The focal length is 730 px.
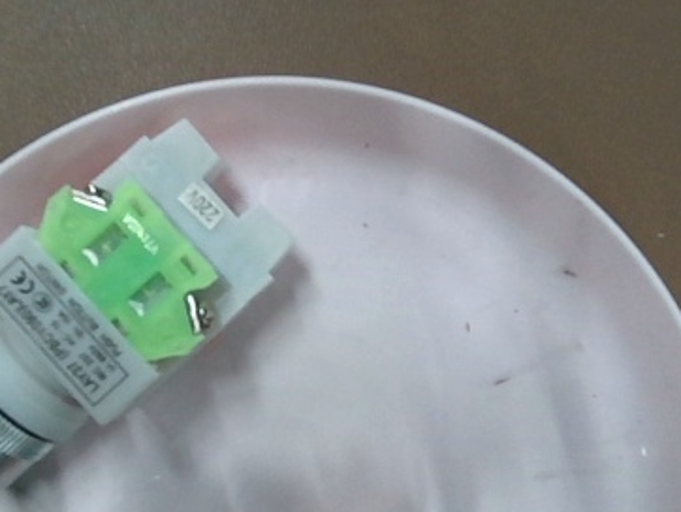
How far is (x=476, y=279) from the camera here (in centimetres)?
16.2

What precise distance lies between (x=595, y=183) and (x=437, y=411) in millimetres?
62

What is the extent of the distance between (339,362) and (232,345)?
0.024 m

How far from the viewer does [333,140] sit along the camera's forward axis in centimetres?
15.7

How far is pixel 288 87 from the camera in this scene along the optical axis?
0.487ft

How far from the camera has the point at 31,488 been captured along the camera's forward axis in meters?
0.151

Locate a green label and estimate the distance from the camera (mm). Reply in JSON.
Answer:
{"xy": [106, 302], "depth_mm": 129}

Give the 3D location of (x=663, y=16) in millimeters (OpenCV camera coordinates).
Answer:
(72, -53, 174)

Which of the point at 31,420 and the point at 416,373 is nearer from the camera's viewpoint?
the point at 31,420

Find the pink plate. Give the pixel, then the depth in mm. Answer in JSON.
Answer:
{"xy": [506, 352], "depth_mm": 161}

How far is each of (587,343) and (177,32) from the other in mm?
113

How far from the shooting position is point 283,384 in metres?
0.158

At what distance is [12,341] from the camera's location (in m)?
0.128

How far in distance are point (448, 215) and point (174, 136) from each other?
0.199 ft

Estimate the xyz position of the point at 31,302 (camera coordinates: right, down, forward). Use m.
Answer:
(-0.055, 0.008, 0.128)

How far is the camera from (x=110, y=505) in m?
0.153

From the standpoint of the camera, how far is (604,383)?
16.0 cm
